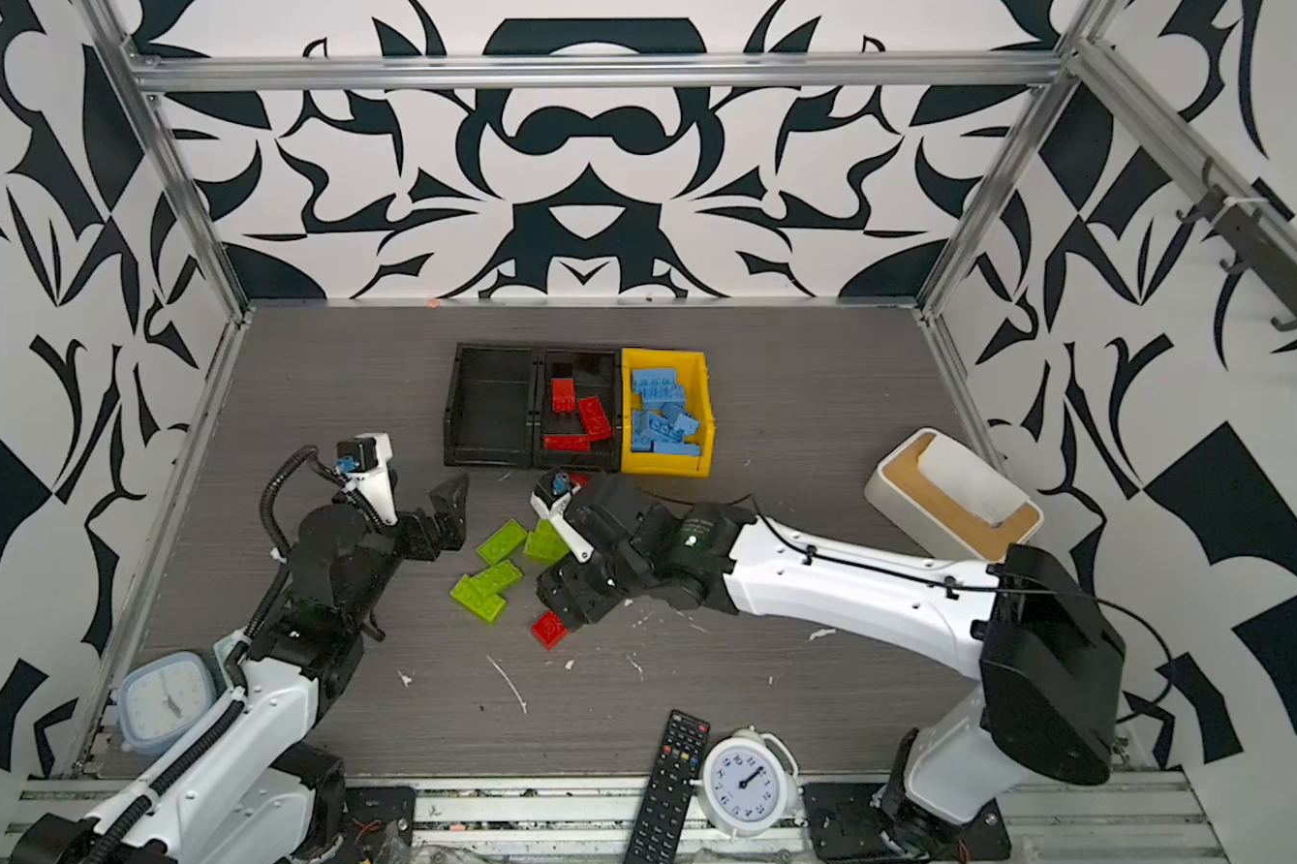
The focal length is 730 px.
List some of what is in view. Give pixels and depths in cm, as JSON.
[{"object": "green small lego brick", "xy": [506, 539], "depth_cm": 95.9}, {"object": "white alarm clock", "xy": [748, 785], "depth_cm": 75.9}, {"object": "black remote control", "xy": [680, 751], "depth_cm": 79.2}, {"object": "blue square clock", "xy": [157, 695], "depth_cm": 80.9}]
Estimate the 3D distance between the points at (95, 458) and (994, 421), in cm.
127.2
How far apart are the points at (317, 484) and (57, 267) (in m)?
0.436
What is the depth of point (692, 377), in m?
1.084
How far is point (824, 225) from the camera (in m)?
1.186
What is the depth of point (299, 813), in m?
0.625
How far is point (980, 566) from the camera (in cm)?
48.2
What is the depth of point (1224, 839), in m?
0.755
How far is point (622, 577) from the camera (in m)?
0.681
